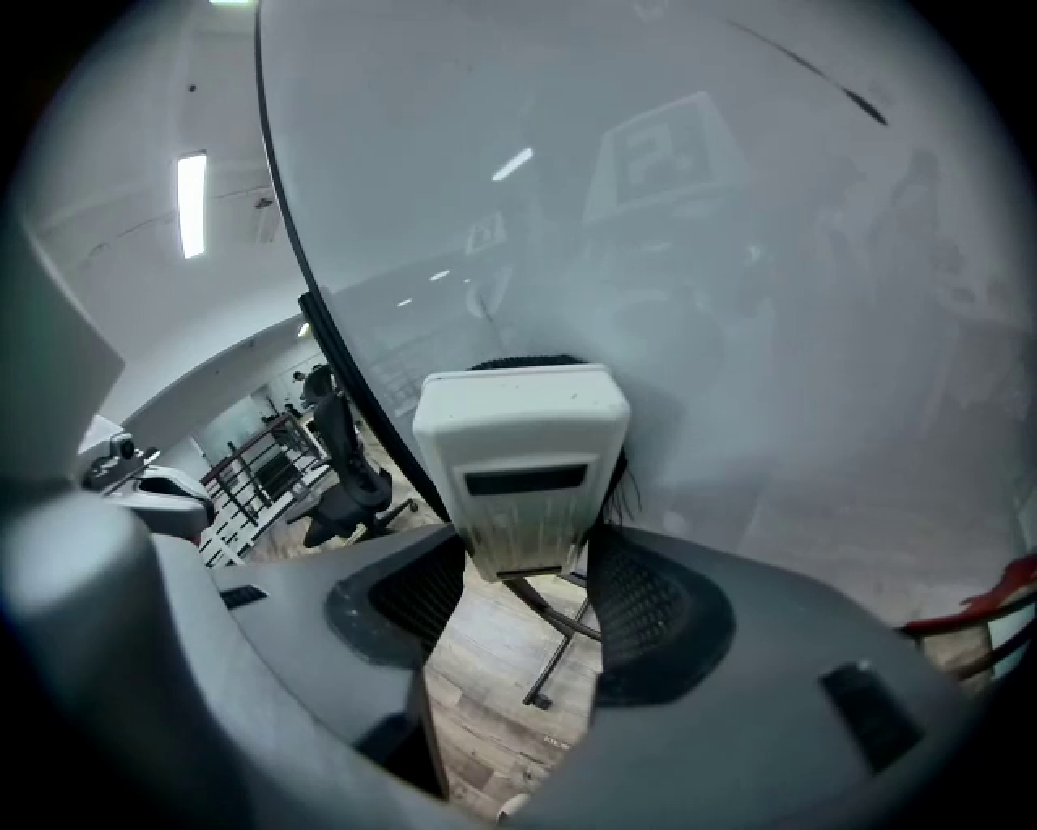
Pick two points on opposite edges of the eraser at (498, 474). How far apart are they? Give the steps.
Physical span ≈ 5.5 cm
Opposite edges: (433, 479), (614, 466)
Span in the image = √((614 − 433)² + (479 − 466)²) = 181 px
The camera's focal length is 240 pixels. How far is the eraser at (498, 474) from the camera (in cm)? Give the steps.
Distance from the camera = focal length × physical span / span in the image = 240 × 5.5 / 181 = 7.3 cm
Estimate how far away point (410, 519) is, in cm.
158.9
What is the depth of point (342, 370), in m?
0.23
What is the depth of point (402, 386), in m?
0.18
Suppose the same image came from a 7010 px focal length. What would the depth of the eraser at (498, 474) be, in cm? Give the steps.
Distance from the camera = focal length × physical span / span in the image = 7010 × 5.5 / 181 = 213.0 cm
